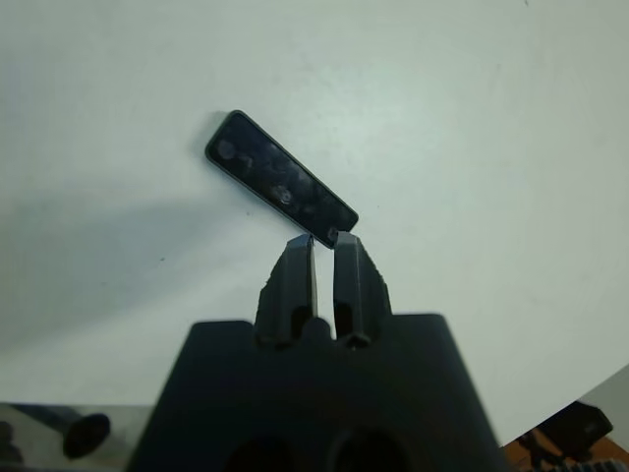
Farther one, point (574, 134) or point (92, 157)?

Point (574, 134) is the farther one.

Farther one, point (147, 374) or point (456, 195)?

Point (456, 195) is the farther one.

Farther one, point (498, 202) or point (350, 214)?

Point (498, 202) is the farther one.

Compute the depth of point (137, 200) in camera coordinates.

About 5.7 inches.

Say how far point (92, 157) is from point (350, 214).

I'd say 5.2 inches.

